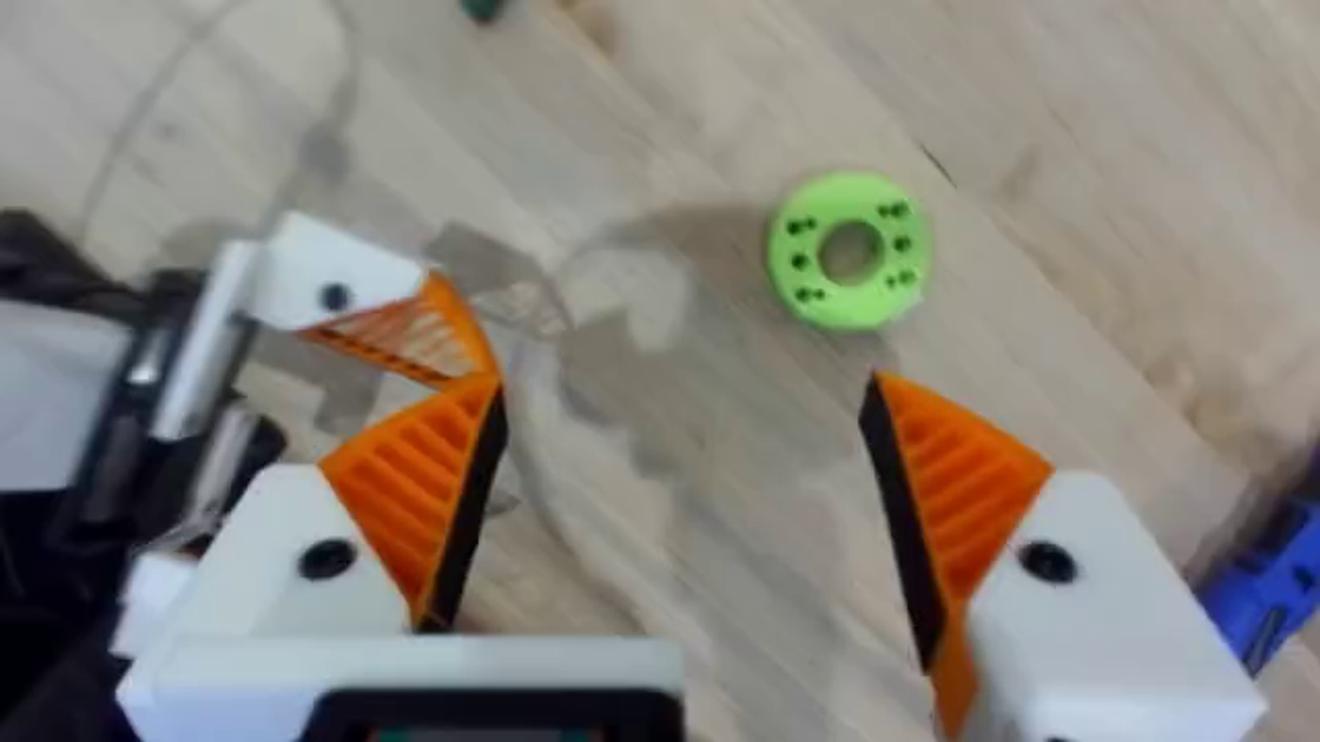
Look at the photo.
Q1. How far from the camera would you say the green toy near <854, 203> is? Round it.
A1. around 41 cm

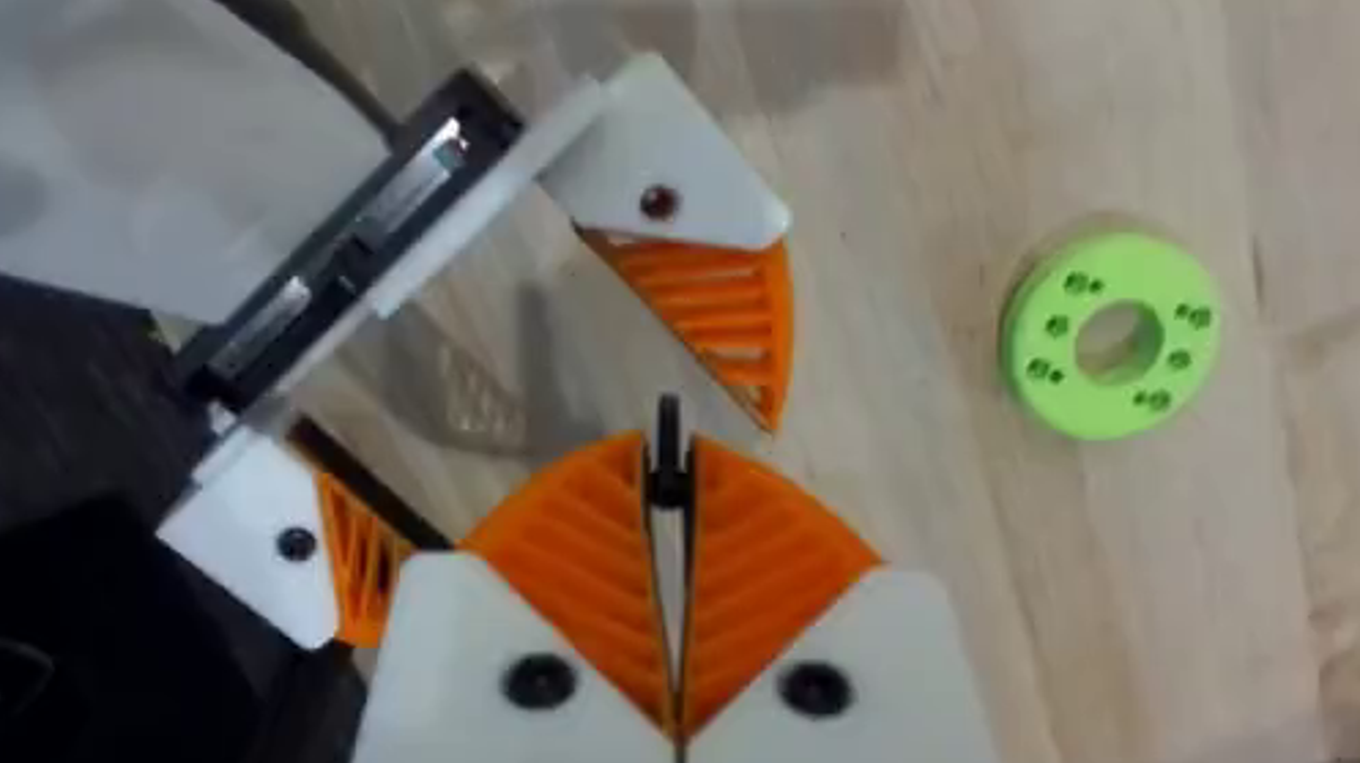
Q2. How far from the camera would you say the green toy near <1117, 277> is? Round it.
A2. around 41 cm

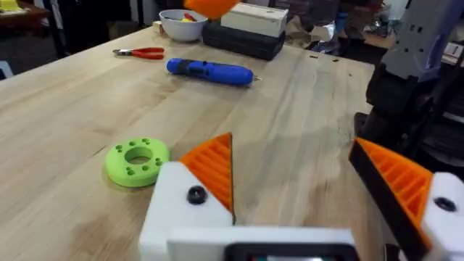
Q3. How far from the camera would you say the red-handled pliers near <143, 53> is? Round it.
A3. around 72 cm

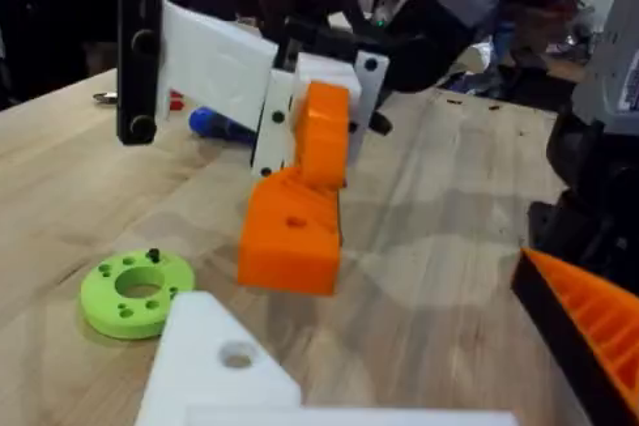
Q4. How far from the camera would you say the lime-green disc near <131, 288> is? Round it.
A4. around 39 cm

